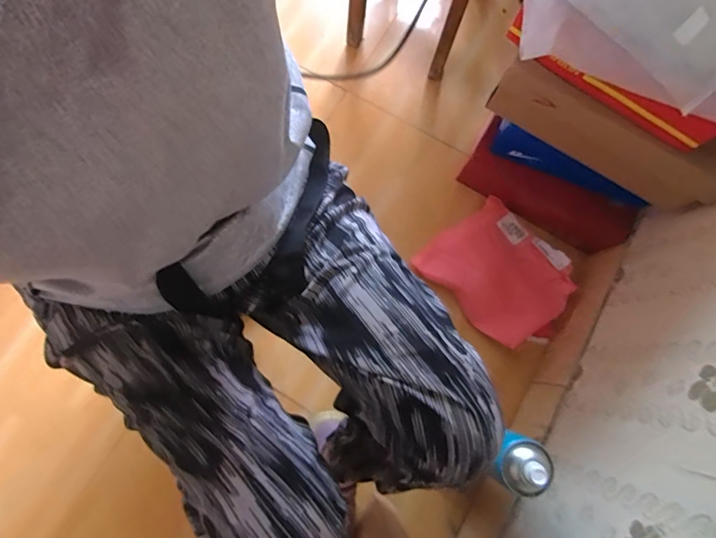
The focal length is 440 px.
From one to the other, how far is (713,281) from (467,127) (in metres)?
0.536

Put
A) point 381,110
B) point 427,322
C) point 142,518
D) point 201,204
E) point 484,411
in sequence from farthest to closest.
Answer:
point 381,110
point 142,518
point 427,322
point 484,411
point 201,204

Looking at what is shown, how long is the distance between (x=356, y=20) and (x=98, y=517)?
1.073 meters

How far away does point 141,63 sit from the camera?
0.605ft

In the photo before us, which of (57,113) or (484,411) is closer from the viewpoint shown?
(57,113)

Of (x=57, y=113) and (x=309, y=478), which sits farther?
(x=309, y=478)

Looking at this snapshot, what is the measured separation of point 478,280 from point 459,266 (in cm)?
4.3

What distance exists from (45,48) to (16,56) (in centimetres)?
1.1

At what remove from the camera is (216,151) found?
0.814 feet

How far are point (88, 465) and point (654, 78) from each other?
1.022 meters

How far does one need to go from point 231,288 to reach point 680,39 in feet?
1.709

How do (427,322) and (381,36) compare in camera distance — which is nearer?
(427,322)

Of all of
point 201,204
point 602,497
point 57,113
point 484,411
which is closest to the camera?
point 57,113

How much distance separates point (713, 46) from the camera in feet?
1.508

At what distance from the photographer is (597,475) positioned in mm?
558

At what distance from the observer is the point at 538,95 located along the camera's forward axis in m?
0.615

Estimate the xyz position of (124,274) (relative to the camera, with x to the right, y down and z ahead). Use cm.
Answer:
(-16.5, 0.4, 30.0)

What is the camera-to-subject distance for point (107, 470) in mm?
783

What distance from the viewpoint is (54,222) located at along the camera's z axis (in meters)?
0.216

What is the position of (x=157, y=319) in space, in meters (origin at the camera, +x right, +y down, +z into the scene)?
(-0.195, 0.049, 0.415)

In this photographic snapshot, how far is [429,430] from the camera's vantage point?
0.371m

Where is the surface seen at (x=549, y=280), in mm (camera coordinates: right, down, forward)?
(363, 21, 852)

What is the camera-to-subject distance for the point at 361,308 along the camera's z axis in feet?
1.379
